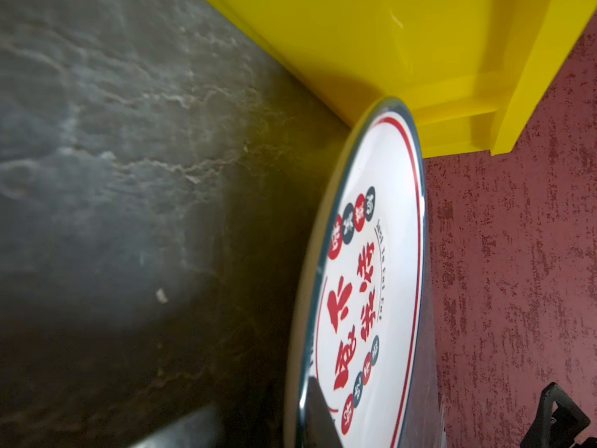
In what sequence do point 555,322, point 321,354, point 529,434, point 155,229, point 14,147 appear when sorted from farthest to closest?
point 555,322 → point 529,434 → point 321,354 → point 155,229 → point 14,147

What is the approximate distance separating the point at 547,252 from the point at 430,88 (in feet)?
2.002

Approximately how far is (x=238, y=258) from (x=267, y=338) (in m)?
0.031

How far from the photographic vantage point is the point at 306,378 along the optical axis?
0.249 ft

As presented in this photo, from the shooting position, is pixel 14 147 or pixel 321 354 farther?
pixel 321 354

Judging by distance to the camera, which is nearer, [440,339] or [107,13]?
[107,13]

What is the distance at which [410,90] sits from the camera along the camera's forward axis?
14.5 centimetres

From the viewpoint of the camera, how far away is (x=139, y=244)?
66 millimetres

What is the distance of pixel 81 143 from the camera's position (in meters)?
0.057

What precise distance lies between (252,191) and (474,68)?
0.344 feet

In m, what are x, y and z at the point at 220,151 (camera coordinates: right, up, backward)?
(-0.024, 0.021, -0.089)

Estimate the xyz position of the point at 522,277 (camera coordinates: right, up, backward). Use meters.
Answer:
(0.456, -0.102, -0.584)

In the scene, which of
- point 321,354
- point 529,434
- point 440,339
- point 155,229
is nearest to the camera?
point 155,229

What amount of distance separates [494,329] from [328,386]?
0.645 m

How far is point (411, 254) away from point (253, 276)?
0.500 ft

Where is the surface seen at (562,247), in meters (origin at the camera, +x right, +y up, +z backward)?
(0.508, -0.042, -0.554)

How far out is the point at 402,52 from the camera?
0.370ft

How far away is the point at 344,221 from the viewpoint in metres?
0.125

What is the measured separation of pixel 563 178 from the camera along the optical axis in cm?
55.4

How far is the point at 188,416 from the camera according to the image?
7.3 cm

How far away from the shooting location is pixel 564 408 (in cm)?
26.4

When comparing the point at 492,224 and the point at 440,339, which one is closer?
the point at 492,224

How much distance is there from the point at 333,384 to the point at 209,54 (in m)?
0.130
